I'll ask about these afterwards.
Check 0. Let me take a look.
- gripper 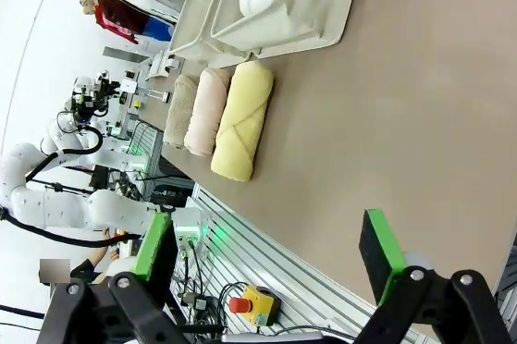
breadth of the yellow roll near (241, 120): 79 mm
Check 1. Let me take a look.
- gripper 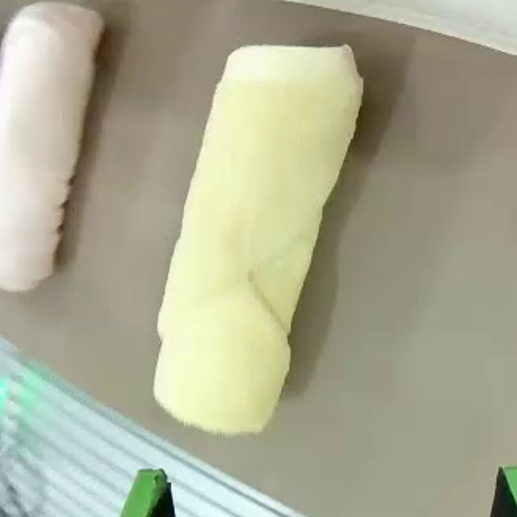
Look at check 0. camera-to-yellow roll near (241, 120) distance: 606 mm
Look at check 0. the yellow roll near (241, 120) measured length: 220 mm
